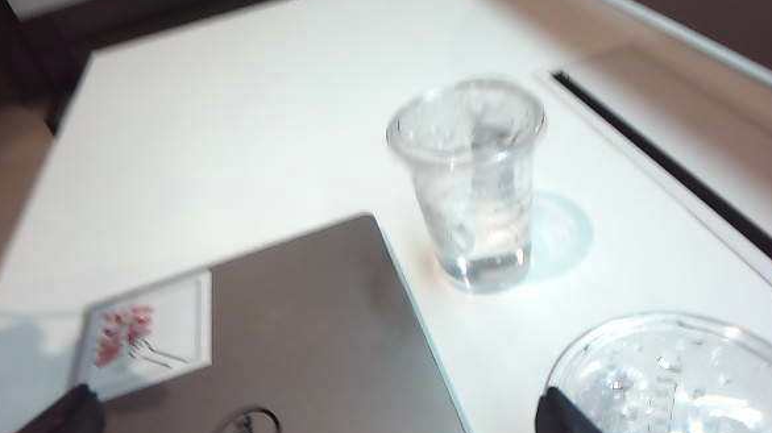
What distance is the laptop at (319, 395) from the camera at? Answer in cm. Around 34.7 cm.
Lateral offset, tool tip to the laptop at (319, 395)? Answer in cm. Best guess: 2.8 cm left.
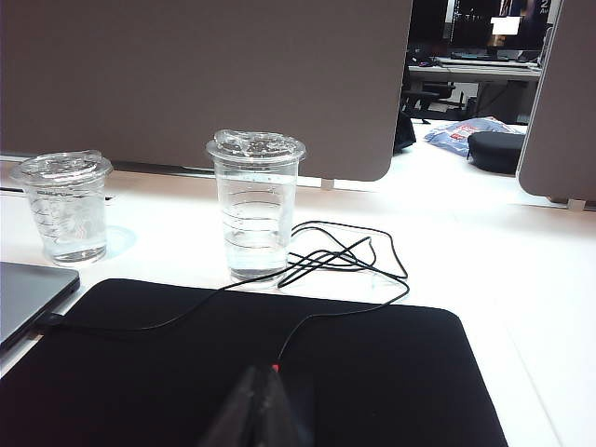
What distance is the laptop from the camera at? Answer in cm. Around 39.0 cm.
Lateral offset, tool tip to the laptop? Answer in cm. Best guess: 24.5 cm left.
